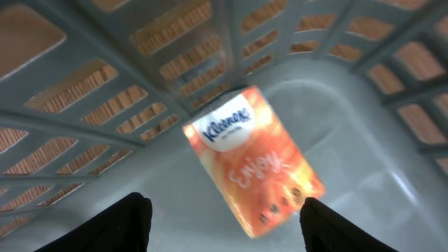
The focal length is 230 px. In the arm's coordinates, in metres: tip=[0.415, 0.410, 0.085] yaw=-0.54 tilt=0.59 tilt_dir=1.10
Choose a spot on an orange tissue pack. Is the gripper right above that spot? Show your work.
Orange tissue pack: pixel (255, 164)
Spot straight below the gripper: (225, 195)
Offset right in the picture ≈ 0.017 m
Offset up in the picture ≈ 0.016 m
Picture right, in the arm's axes = (cos(yaw), sin(yaw)) = (cos(-0.54), sin(-0.54)) = (0.858, -0.514)
Picture up, in the arm's axes = (-sin(yaw), cos(yaw)) = (0.514, 0.858)
Move = offset right × picture right + offset up × picture up = 0.017 × (0.858, -0.514) + 0.016 × (0.514, 0.858) = (0.023, 0.005) m
Target = tip + move = (0.415, 0.410) + (0.023, 0.005) = (0.438, 0.415) m
Distance to move = √(0.023² + 0.005²) = 0.024 m
Lined up (within 0.02 m)? 0.024 ≥ 0.02, so no
